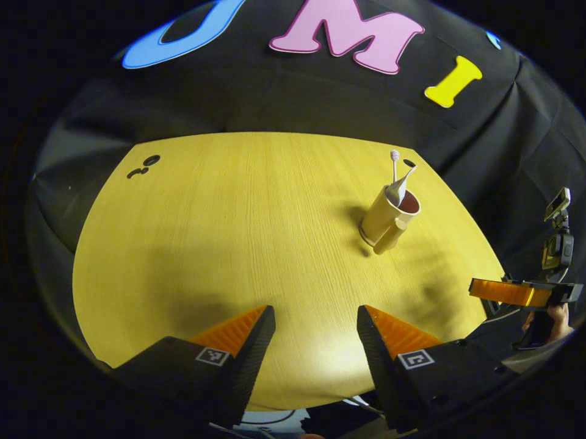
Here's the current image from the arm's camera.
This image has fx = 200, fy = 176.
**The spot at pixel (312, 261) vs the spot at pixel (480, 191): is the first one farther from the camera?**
no

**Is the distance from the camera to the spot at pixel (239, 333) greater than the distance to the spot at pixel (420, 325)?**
no

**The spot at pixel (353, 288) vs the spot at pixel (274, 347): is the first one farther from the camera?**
yes

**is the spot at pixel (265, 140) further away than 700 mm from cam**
no

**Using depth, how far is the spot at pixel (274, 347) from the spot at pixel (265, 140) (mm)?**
557 mm

